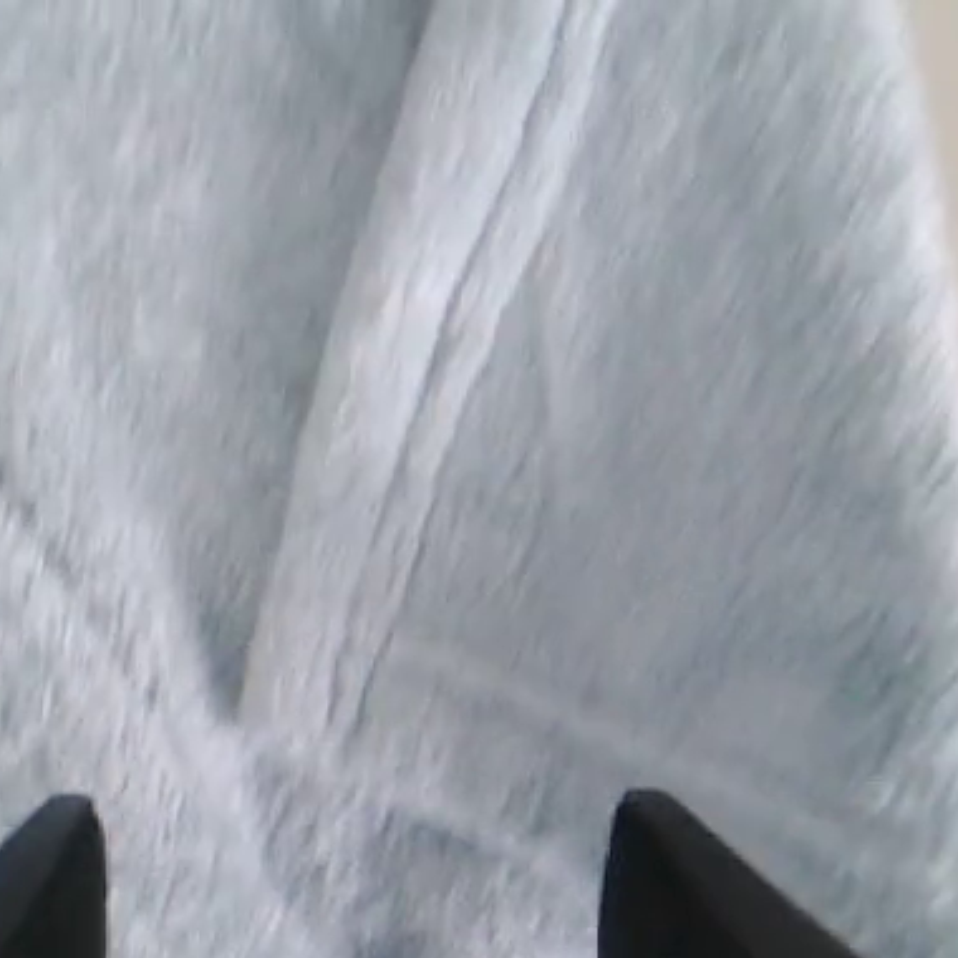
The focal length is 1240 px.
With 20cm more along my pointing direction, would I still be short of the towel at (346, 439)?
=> nope
